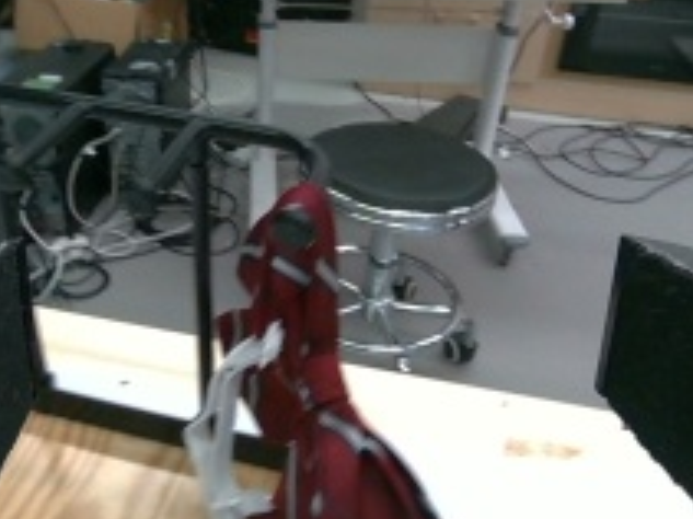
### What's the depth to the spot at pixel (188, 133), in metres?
0.234 m

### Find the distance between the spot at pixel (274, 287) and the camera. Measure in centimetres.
22.5 cm

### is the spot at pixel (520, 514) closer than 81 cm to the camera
yes

